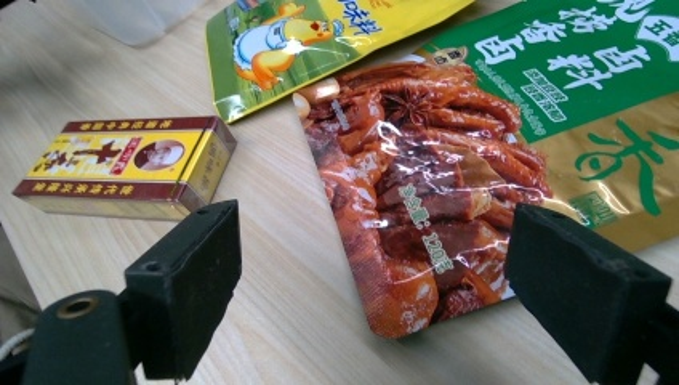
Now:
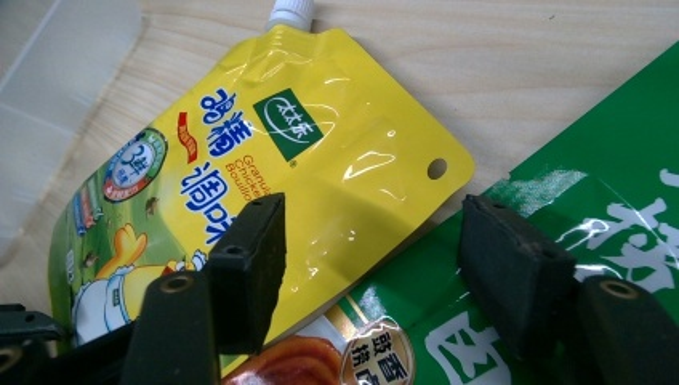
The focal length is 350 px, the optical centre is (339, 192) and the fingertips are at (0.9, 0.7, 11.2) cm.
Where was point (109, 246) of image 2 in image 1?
[273, 11]
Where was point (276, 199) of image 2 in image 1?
out of view
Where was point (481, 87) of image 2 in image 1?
out of view
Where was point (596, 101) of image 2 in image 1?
out of view
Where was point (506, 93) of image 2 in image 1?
out of view
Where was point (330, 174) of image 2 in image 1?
out of view
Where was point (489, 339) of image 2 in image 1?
[508, 43]
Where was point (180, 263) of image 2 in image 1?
[323, 22]
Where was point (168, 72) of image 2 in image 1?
out of view
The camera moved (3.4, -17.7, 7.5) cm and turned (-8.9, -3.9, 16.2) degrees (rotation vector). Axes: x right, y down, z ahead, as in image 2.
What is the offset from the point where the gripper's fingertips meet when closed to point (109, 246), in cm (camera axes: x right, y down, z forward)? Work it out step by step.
Same point in image 1: (273, 11)
Lens distortion: small
Without the rotation = (273, 11) rotated by (8.9, 3.9, -16.2) degrees = (233, -35)
Parallax in y = -35 - 246 = -281 px
Pixels from centre = -35 - 192 = -227 px
Depth = (focal length * move down - pixels from centre * move ahead) / parallax = (350 * (-17.7) - (-227) * 7.5) / (-281) = (-6195 - (-1702.5)) / (-281) = -4492.5 / (-281) = 16.0 cm
Right of the camera = (x - centre x) * depth / focal length = (109 - 339) * 16.0 / 350 = -10.5 cm
Down from the camera = (y - centre y) * depth / focal length = (246 - 192) * 16.0 / 350 = 2.5 cm
From the fingertips = (right, down, depth) - fingertips = (-10.5, 2.5, 16.0) - (0.9, 0.7, 11.2) = (-11.4, 1.8, 4.8) cm
Between the fingers? no
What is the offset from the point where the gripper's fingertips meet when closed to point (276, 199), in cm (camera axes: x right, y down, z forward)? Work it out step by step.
Same point in image 1: out of view, so can't triangulate
Depth: about 9.6 cm
Right of the camera = (x - centre x) * depth / focal length = (276 - 339) * 9.6 / 350 = -1.7 cm
Down from the camera = (y - centre y) * depth / focal length = (199 - 192) * 9.6 / 350 = 0.2 cm
From the fingertips = (right, down, depth) - fingertips = (-1.7, 0.2, 9.6) - (0.9, 0.7, 11.2) = (-2.6, -0.5, -1.6) cm
Between the fingers? maybe
